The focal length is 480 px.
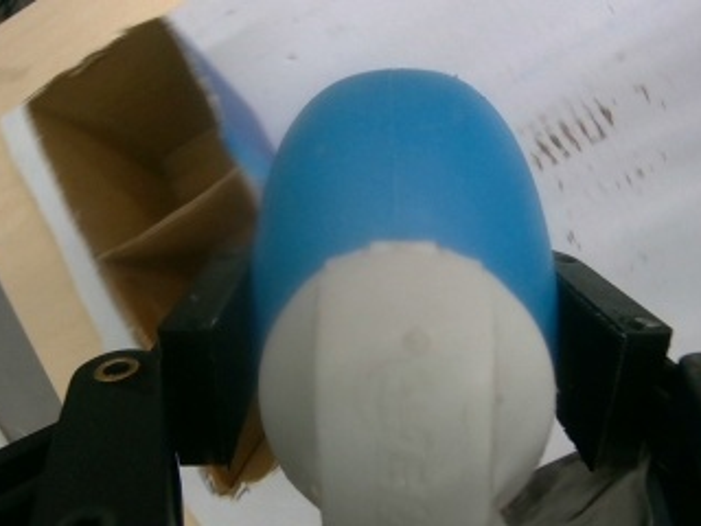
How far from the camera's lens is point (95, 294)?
447 millimetres

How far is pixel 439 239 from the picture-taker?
68 millimetres

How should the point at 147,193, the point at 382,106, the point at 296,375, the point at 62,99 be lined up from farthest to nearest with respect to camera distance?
the point at 147,193 → the point at 62,99 → the point at 382,106 → the point at 296,375

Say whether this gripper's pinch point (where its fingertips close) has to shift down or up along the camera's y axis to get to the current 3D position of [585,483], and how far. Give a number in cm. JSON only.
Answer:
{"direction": "down", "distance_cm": 21.8}

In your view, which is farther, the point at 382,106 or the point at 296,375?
the point at 382,106

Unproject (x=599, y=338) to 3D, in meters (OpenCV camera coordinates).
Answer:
(0.040, 0.012, 0.076)

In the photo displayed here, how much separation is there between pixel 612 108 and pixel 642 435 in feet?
1.259

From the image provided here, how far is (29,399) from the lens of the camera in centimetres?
121.6

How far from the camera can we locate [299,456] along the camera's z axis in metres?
0.060

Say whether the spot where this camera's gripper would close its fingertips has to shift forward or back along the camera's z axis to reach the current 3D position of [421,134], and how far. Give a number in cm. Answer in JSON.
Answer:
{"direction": "back", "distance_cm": 3.6}

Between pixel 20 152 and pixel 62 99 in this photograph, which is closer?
pixel 62 99

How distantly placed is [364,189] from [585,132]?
382 mm

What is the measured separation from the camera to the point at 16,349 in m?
1.214

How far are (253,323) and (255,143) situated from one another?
25.1 centimetres

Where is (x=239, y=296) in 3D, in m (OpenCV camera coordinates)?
(-0.019, 0.006, 0.082)

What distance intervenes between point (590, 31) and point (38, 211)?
1.716ft

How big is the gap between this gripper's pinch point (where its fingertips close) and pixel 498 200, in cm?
4.4

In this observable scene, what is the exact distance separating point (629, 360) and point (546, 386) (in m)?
0.017

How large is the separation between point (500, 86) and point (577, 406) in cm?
36.5

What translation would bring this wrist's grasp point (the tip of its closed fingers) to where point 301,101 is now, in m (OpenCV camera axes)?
(-0.051, -0.147, 0.296)

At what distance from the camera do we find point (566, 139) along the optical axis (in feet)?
1.282

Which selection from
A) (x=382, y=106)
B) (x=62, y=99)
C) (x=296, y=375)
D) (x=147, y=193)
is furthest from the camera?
(x=147, y=193)

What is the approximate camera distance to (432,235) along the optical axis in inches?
2.66

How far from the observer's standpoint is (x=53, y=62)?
444mm

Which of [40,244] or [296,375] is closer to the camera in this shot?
[296,375]

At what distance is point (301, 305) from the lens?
6.5cm

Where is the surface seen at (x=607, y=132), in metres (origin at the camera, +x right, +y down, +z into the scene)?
(0.209, -0.106, 0.387)
